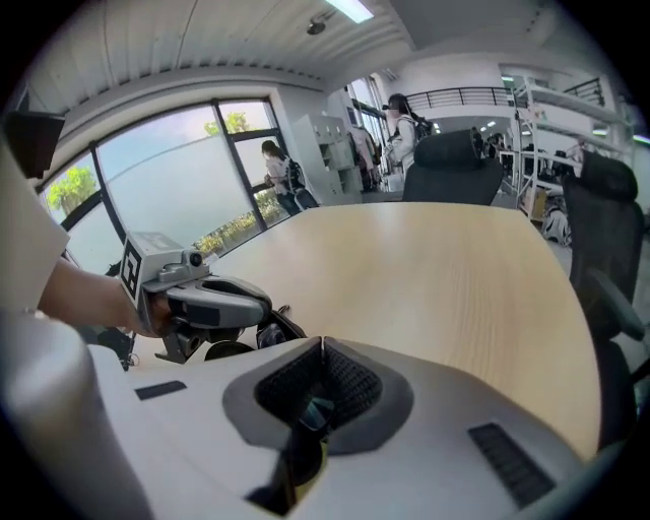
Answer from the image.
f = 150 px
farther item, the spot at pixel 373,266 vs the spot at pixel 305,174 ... the spot at pixel 305,174
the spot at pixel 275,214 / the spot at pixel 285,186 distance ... 69 cm
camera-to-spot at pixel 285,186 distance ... 189 cm
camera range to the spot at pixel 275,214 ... 247 cm
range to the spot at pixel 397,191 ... 270 cm
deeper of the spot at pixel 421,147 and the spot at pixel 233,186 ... the spot at pixel 233,186
